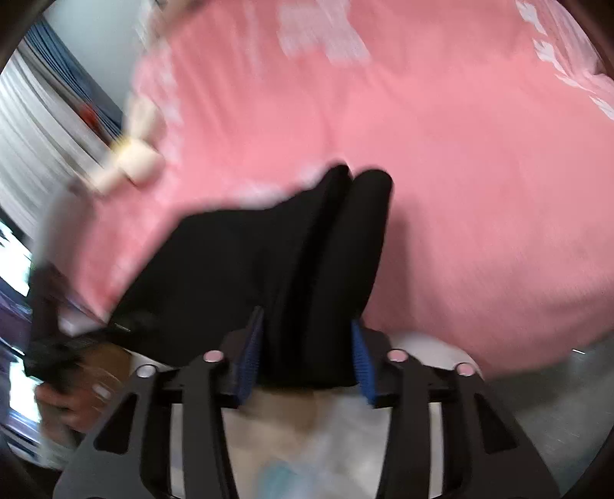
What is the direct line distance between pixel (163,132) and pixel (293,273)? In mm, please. 841 mm
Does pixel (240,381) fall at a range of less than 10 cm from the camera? yes
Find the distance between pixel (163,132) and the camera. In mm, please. 653 mm
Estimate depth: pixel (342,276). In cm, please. 12.3 cm
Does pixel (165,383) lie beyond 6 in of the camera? no
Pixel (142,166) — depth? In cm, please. 64.6 cm
